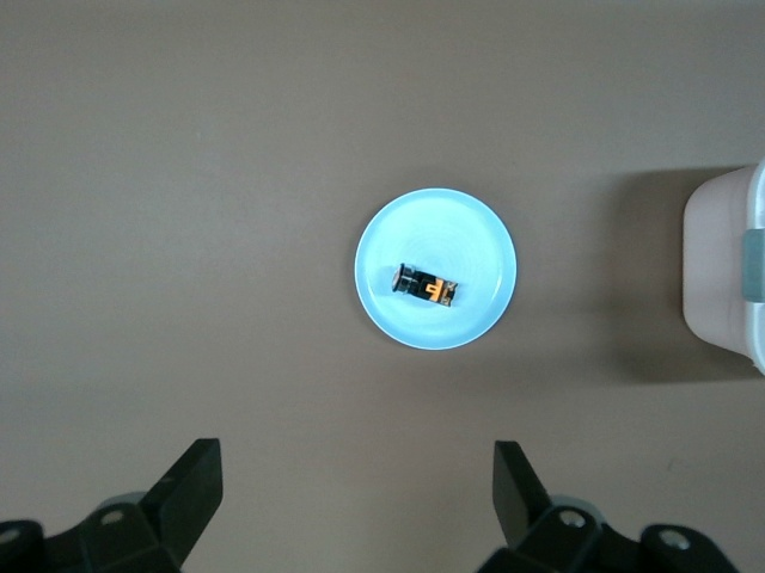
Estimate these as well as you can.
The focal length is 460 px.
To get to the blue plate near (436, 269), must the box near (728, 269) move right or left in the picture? Left.
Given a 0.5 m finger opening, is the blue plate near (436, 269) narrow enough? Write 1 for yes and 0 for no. 1
